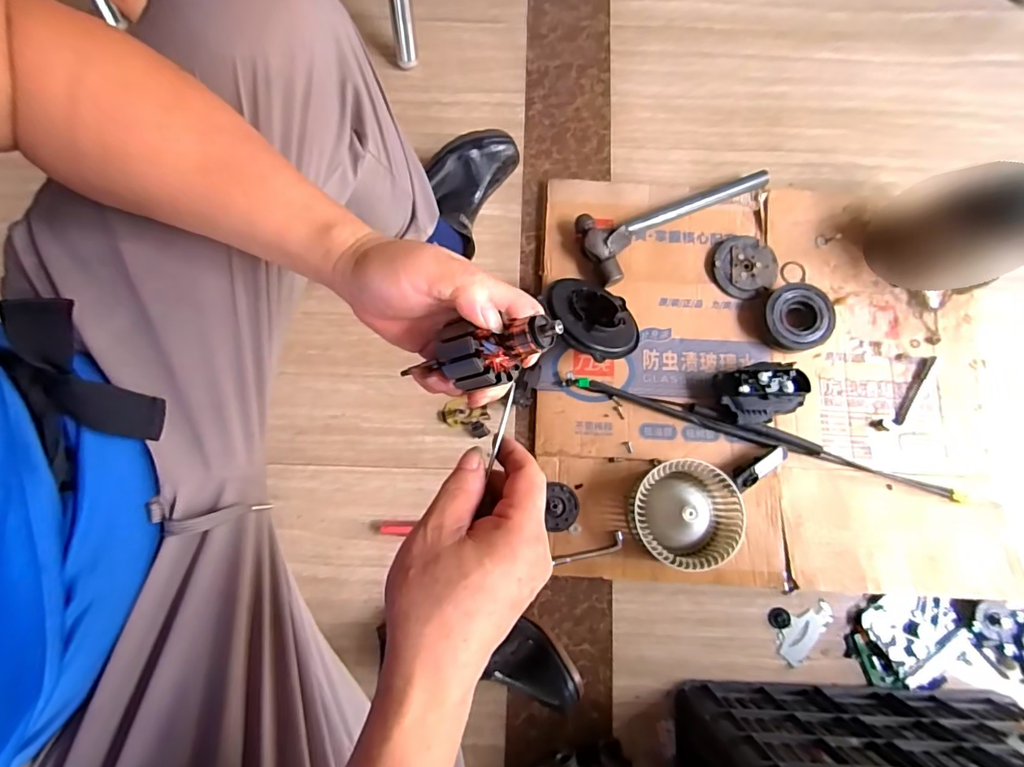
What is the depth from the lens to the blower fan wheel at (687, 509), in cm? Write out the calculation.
Edges: (628, 515), (746, 515)
Actual span parallel to the image plane: about 16.7 cm
Span in the image = 746 - 628 = 118 px
Focal length: about 480 px
Distance from the camera = focal length * actual span / span in the image = 480 * 16.7 / 118 = 67.9 cm
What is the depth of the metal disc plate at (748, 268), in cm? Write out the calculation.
Edges: (709, 268), (778, 268)
Actual span parallel to the image plane: about 11.1 cm
Span in the image = 778 - 709 = 69 px
Distance from the camera = focal length * actual span / span in the image = 480 * 11.1 / 69 = 77.2 cm
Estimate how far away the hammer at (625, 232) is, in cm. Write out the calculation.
Edges: (575, 230), (768, 183)
Actual span parallel to the image plane: about 32.3 cm
Span in the image = sqrt((768 - 575)^2 + (230 - 183)^2) = 199 px
Distance from the camera = focal length * actual span / span in the image = 480 * 32.3 / 199 = 77.9 cm
